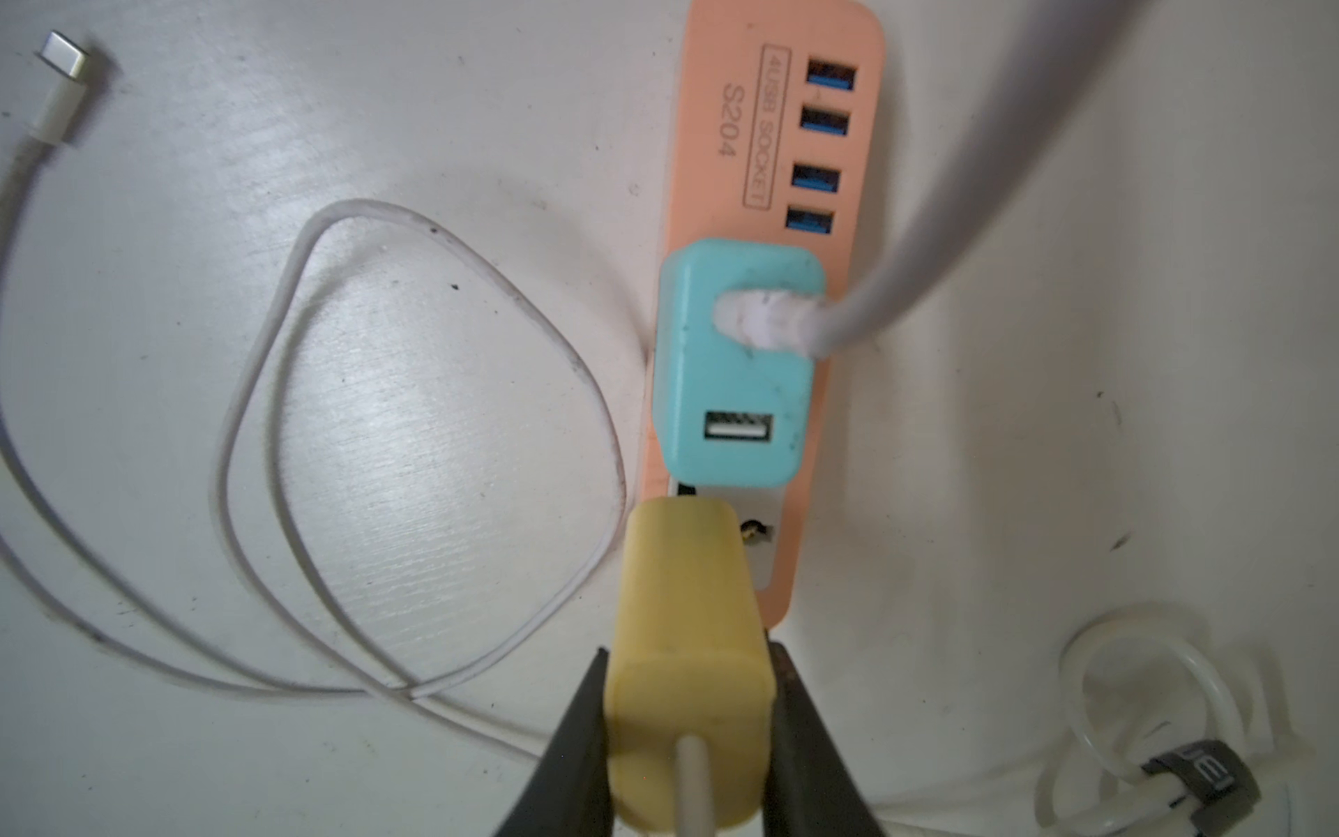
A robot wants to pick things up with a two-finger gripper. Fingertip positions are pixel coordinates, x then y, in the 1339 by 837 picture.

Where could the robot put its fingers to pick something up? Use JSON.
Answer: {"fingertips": [[533, 524], [631, 611]]}

